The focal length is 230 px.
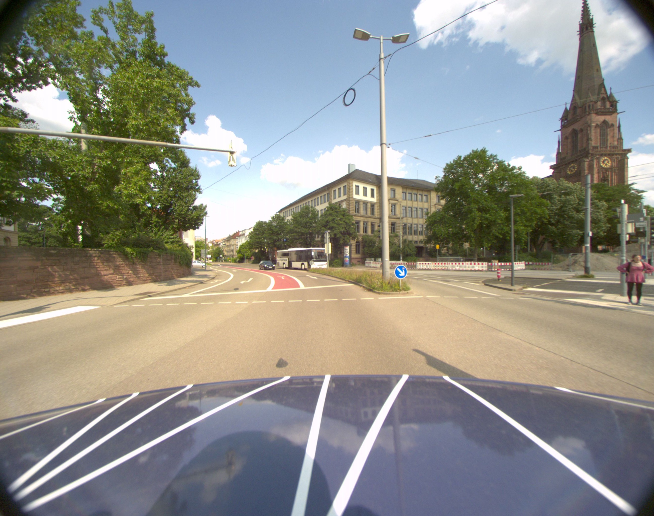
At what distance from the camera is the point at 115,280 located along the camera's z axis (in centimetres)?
1416

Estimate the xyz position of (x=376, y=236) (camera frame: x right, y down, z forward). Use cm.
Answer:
(1010, -493, 4816)

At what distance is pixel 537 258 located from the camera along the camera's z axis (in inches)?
1806

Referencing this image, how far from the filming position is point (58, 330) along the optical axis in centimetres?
645

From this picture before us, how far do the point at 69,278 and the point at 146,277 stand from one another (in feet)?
16.2

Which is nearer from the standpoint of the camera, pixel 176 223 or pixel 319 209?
pixel 176 223

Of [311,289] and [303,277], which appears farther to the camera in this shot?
[303,277]

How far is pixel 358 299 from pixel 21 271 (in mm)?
14895

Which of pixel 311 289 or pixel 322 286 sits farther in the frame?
pixel 322 286

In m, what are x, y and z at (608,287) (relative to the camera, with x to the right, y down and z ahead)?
(15.71, 1.52, 12.86)

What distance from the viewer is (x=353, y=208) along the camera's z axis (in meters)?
51.1

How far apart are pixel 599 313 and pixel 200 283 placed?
21668mm

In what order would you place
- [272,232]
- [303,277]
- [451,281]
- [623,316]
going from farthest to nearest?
[272,232]
[303,277]
[451,281]
[623,316]

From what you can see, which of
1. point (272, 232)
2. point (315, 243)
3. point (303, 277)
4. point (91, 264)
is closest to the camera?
point (91, 264)

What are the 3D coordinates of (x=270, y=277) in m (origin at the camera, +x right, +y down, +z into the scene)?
(-5.95, 1.69, 23.78)

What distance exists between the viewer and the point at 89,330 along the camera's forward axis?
628cm

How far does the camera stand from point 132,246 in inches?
706

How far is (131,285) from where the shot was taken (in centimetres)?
1538

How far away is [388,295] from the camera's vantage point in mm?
9869

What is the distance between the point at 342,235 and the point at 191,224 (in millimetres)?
27984

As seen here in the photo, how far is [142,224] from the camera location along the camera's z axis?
26.3 meters

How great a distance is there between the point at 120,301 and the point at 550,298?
748 inches

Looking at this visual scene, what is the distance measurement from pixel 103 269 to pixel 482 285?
23.1 metres
